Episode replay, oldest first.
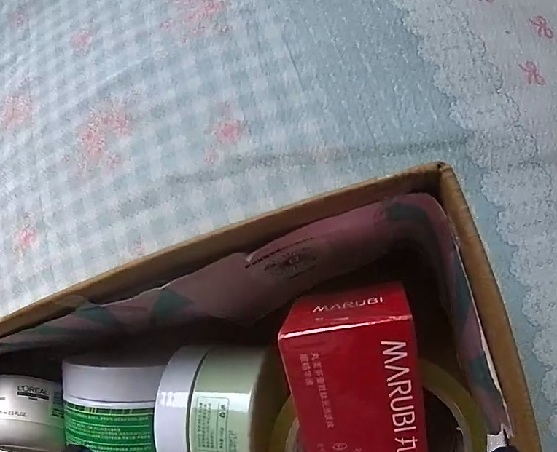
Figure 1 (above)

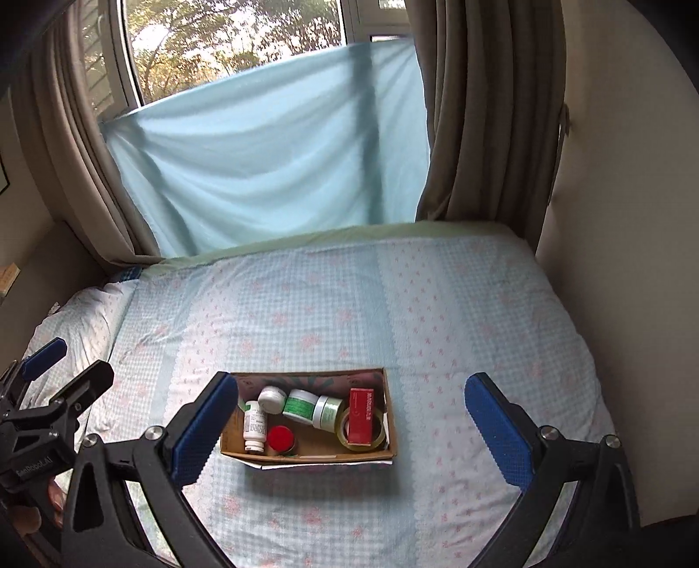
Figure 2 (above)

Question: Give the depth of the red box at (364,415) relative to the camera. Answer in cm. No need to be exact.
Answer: 44

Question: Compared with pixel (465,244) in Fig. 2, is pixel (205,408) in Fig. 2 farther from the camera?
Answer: No

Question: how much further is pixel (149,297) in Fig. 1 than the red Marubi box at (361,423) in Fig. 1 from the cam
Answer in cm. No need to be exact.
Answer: 3

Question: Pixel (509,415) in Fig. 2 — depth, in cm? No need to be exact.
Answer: 8

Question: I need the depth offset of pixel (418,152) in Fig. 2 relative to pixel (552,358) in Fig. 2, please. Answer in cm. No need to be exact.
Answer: 38

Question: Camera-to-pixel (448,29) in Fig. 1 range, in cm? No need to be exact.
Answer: 23

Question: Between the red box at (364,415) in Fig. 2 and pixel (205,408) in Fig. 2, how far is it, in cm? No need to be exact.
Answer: 40

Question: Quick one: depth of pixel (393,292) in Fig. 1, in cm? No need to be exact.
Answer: 15

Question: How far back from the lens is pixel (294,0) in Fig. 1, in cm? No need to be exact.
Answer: 26

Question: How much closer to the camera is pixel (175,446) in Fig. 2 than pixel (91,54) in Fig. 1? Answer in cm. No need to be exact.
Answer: 23

